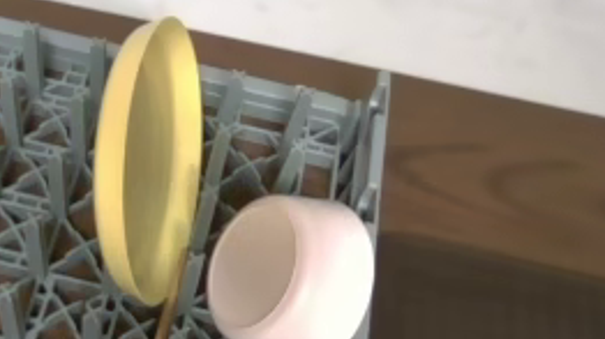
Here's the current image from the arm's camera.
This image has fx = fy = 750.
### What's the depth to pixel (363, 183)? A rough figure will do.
Estimated at 53 cm.

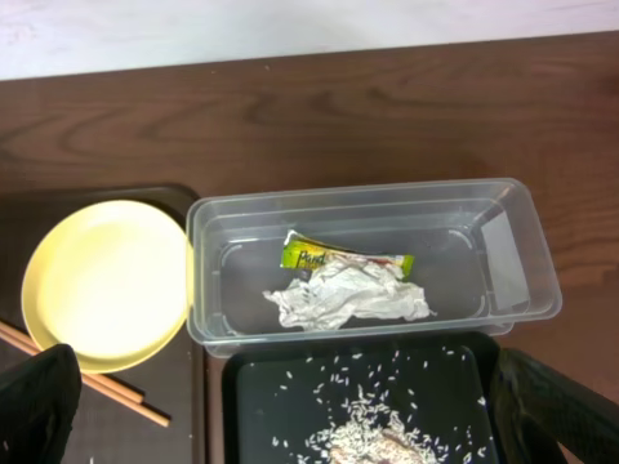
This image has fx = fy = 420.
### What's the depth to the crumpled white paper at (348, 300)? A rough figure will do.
Estimated at 43 cm.

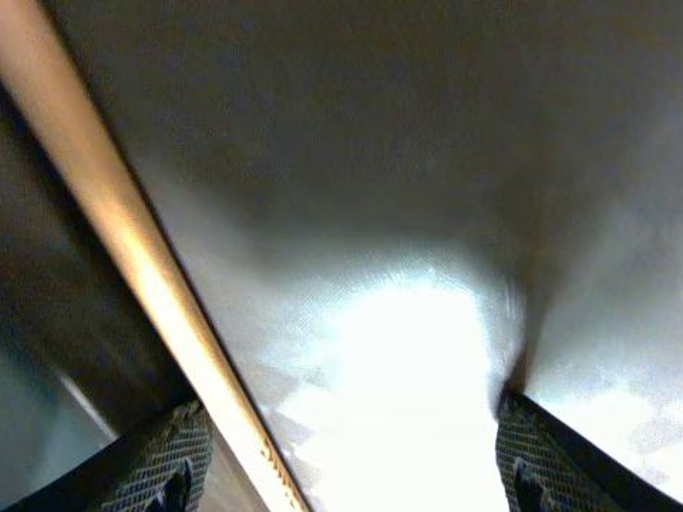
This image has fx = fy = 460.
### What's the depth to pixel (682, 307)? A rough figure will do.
Estimated at 8 cm.

